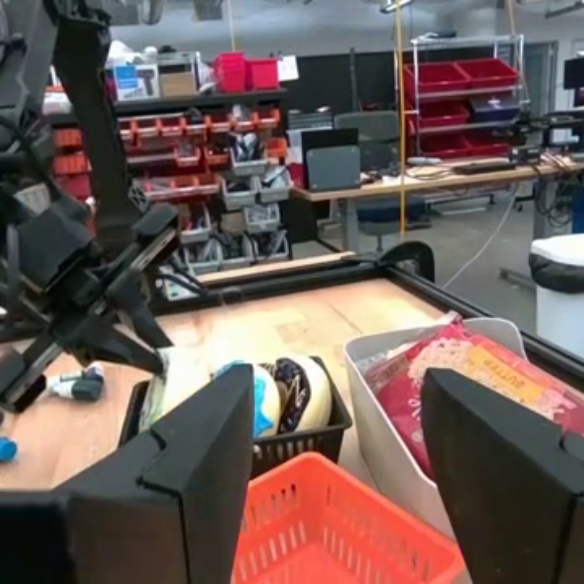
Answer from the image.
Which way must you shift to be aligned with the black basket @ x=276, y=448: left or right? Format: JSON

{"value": "left"}

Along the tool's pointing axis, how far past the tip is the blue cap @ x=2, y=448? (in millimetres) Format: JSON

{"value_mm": 251}

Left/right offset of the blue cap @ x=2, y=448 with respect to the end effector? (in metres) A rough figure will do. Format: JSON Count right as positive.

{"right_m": -0.24}

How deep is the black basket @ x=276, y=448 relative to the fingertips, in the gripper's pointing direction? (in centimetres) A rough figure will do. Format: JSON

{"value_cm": 18}

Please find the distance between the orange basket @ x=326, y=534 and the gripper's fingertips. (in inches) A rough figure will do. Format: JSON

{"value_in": 9}

